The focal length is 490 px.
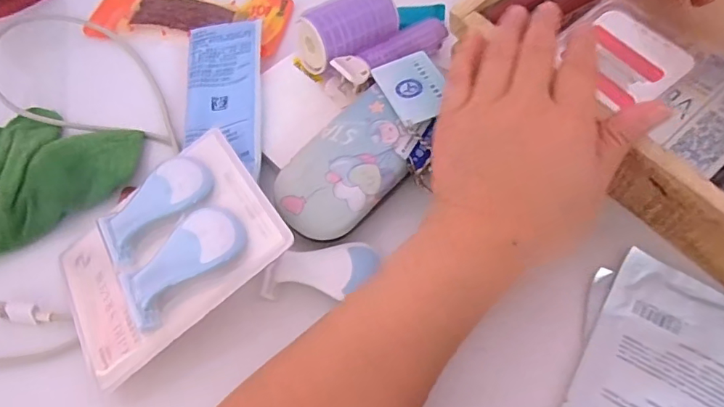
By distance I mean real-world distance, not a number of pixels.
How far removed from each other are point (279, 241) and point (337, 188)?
0.177ft

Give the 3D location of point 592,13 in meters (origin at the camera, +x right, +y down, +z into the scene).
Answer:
(0.150, -0.125, 0.340)

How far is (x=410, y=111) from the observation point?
31.8 centimetres

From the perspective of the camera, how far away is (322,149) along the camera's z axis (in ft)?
1.02

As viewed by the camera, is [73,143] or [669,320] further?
[73,143]

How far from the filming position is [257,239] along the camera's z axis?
10.59 inches

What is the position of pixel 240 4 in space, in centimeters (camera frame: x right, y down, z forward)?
(-10.6, -17.2, 42.3)

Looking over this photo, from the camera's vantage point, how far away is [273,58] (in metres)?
0.40

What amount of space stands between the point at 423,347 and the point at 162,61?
0.31m

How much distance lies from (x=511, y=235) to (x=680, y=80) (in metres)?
0.16

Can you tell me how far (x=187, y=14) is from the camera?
0.42 metres

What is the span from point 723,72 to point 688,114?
3.4cm

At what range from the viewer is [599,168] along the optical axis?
26.6 centimetres

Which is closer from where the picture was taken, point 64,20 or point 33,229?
point 33,229

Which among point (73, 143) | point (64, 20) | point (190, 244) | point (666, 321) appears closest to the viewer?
point (190, 244)

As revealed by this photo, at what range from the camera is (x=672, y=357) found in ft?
0.92

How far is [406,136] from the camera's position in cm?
31.3

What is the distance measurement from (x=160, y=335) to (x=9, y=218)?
14.3 cm

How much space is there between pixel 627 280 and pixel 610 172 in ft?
0.23

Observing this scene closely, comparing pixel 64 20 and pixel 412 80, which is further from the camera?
pixel 64 20

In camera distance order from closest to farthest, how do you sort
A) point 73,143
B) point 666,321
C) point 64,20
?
point 666,321
point 73,143
point 64,20

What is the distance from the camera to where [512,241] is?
0.25 meters

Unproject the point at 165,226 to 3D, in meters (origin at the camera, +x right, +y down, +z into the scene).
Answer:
(-0.115, 0.014, 0.280)
